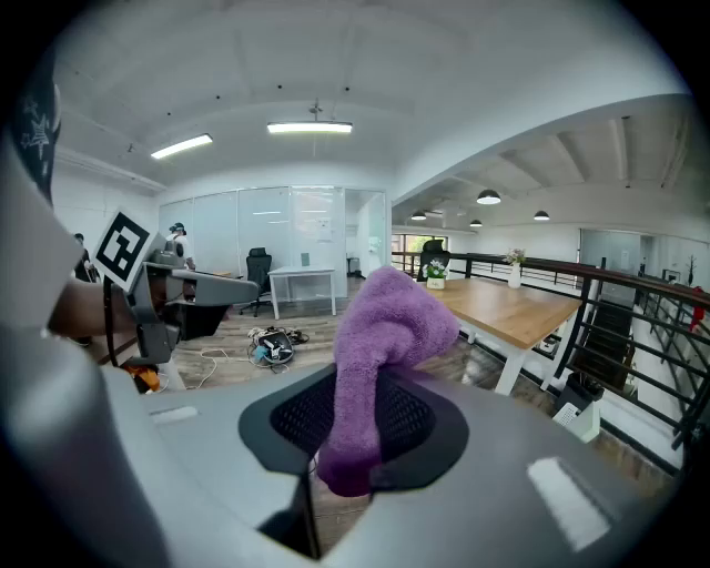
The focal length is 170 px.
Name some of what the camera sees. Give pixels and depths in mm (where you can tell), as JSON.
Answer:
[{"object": "cloth", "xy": [382, 344]}, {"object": "plant", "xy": [434, 273], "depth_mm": 1097}]

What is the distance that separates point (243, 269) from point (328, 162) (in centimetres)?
290.5

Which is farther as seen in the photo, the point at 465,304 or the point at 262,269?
the point at 262,269

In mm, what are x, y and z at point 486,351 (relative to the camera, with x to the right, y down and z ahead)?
(1383, 749, 1456)

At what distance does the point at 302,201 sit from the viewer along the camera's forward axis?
10.394ft

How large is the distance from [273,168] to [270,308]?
2.938 m

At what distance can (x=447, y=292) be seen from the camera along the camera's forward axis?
1036mm

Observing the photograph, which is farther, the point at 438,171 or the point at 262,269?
the point at 262,269

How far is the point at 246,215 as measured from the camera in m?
2.970

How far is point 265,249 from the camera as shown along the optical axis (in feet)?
10.311

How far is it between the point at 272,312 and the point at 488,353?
322.8 cm

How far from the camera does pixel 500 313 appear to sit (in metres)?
0.635

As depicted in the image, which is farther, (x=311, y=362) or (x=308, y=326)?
(x=308, y=326)

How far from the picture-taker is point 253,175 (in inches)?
113.37

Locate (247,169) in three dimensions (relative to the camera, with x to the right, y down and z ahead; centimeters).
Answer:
(-235.4, -241.7, 282.7)

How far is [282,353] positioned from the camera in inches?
57.81

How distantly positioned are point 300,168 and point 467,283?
3.699 m

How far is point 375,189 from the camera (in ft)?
11.242
